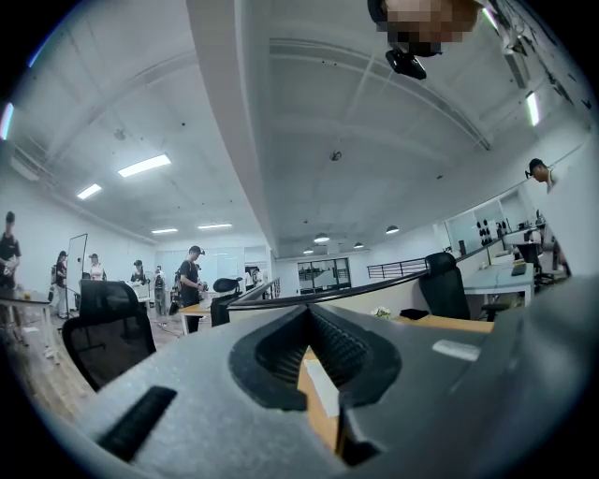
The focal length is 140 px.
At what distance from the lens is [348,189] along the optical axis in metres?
4.154

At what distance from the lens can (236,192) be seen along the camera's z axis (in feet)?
13.114

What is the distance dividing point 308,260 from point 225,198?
4.498 metres

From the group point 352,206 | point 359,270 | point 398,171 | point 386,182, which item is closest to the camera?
point 398,171

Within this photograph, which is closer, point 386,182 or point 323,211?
point 386,182

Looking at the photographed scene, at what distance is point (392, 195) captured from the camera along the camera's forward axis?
15.048 feet

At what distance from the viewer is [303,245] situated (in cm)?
683.2

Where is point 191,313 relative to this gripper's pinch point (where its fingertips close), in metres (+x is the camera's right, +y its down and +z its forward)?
(-1.477, 0.956, 1.300)

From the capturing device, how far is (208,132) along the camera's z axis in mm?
1995

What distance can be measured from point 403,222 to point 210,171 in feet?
23.489

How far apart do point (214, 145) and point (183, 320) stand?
313.7 centimetres

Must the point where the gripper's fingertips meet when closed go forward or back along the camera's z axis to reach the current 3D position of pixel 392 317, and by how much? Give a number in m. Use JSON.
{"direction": "forward", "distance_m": 0.729}

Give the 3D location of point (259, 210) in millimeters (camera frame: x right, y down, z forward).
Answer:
(-713, -404, 2170)

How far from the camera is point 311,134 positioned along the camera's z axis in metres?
2.314

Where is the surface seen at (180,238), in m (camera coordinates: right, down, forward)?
(-4.959, 0.071, 4.575)

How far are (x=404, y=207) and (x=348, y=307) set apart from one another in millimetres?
6099

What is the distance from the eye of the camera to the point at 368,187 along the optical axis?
413.5 centimetres

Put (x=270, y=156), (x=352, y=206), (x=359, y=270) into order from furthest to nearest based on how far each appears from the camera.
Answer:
(x=359, y=270) > (x=352, y=206) > (x=270, y=156)

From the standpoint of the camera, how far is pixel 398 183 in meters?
3.954

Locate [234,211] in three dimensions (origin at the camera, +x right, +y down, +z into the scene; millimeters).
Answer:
(-2655, -928, 4995)

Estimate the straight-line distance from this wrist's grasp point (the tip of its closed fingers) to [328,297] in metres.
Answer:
0.819

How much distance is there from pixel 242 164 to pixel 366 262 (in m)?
7.421

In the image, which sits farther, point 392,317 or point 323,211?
point 323,211

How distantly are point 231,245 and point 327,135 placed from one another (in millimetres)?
4822

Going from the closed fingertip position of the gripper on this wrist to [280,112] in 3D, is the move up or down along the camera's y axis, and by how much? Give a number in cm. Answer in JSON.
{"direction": "up", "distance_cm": 205.3}

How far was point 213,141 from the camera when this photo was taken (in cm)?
223.0

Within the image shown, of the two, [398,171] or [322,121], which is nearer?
[322,121]
